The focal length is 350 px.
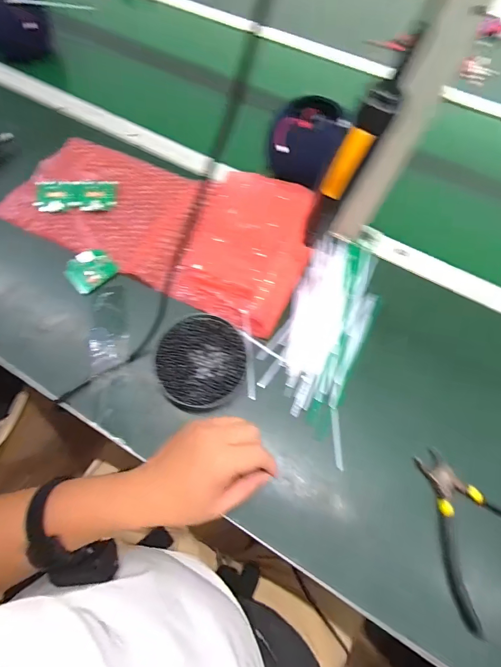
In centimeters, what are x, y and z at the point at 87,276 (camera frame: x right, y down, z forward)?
(-22.3, -7.8, 45.3)

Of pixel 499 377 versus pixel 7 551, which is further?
pixel 499 377

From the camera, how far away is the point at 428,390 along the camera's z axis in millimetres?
511

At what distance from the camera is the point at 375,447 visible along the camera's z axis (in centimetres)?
52.4

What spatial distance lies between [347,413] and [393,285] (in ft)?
0.644

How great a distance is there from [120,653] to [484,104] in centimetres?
101.1

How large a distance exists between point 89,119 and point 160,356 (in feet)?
1.390

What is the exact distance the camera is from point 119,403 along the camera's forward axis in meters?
0.402

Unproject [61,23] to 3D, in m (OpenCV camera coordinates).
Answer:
(-0.396, -0.651, 0.648)

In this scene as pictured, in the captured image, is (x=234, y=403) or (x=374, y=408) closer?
(x=234, y=403)

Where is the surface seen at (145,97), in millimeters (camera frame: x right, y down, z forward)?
(-290, -651, 888)

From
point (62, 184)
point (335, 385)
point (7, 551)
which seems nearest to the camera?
point (7, 551)

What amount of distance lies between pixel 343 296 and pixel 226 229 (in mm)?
182

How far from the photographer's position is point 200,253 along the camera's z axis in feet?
1.487

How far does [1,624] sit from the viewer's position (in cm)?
24.4

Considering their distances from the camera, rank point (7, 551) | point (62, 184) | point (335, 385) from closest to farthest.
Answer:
point (7, 551) < point (335, 385) < point (62, 184)

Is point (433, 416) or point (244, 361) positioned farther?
point (433, 416)

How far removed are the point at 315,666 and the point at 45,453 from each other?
0.520m

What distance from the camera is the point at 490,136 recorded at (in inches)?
29.01

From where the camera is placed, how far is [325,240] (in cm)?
52.1

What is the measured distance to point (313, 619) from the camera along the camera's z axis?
1.757ft

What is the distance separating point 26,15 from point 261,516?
915 millimetres

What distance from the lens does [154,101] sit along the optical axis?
0.910m
